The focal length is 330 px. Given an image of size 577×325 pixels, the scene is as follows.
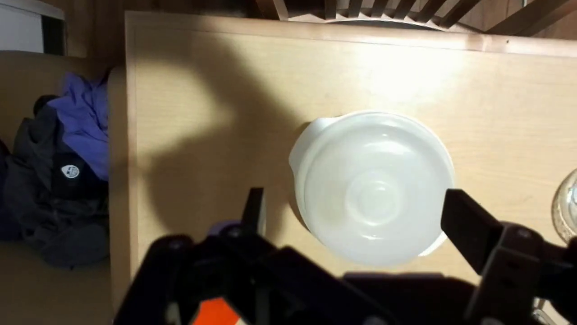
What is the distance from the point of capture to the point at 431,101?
0.490m

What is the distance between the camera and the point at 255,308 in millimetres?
101

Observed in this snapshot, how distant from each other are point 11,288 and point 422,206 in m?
0.944

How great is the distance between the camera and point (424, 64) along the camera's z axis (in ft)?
1.576

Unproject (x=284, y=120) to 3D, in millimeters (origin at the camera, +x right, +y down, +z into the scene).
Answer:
(-11, -68, 516)

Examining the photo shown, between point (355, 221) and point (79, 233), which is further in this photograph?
point (79, 233)

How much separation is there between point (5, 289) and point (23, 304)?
7.0 cm

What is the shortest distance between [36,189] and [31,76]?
303 mm

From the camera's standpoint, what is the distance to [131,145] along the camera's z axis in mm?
544

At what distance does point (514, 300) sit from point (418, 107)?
1.490 ft

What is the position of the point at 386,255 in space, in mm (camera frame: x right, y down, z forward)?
(116, 112, 404)

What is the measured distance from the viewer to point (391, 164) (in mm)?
387

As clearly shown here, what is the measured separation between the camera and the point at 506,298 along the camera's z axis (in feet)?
0.254

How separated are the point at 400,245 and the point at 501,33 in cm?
43.6

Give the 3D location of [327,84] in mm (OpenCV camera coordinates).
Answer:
(55, -120, 499)

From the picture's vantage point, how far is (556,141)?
1.593ft

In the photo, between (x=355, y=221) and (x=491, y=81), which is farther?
(x=491, y=81)

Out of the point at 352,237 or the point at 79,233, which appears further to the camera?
the point at 79,233

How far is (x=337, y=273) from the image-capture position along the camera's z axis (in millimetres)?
566

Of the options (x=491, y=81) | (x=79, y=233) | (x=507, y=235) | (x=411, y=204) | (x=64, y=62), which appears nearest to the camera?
(x=507, y=235)

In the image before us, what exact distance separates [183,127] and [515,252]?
1.658ft

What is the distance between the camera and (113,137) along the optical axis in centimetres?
57.0

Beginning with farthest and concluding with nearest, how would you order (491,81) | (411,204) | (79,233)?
(79,233), (491,81), (411,204)
